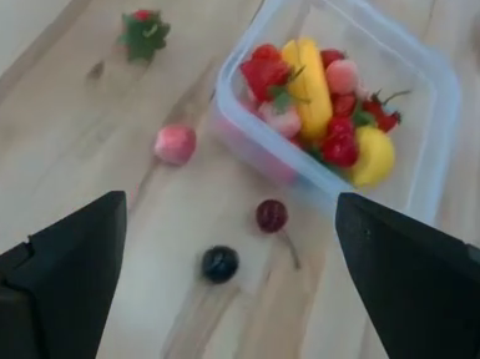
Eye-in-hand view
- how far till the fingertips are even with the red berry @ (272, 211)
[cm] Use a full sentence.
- To be level with the red berry @ (272, 211), the gripper must still advance 14.7 centimeters.
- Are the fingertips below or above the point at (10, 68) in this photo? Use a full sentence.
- The fingertips appear below the point at (10, 68) in the photo.
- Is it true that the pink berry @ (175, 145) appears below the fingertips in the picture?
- No.
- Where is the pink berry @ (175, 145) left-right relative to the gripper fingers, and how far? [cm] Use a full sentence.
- The left/right displacement of the pink berry @ (175, 145) relative to the tool tip is 2.5 centimeters to the left.
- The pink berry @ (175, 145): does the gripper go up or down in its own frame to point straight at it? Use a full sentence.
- In gripper coordinates, the vertical direction toward the pink berry @ (175, 145) is down.
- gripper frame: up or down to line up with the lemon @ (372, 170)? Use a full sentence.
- In the gripper frame, the vertical direction toward the lemon @ (372, 170) is down.
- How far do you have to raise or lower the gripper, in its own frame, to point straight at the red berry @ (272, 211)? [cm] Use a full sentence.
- On the wrist cam picture, the red berry @ (272, 211) is away from where the fingers aim, vertically, by 8.6 centimeters down.
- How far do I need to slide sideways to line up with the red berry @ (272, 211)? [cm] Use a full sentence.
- The lateral move that lines the hand up with the red berry @ (272, 211) is 4.1 centimeters to the right.
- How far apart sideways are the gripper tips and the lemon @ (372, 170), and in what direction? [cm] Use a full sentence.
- The left/right gap between the gripper fingers and the lemon @ (372, 170) measures 11.8 centimeters to the right.
